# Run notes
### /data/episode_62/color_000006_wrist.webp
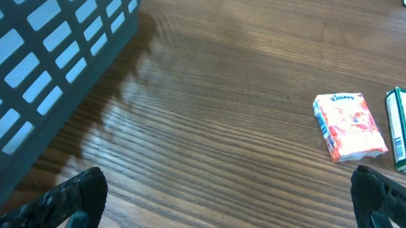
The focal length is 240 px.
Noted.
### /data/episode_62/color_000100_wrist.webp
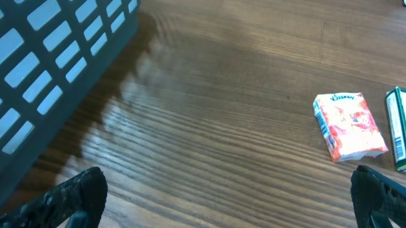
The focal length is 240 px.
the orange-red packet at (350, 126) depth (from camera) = 246 mm
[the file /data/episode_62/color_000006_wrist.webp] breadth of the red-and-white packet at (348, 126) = 54 mm
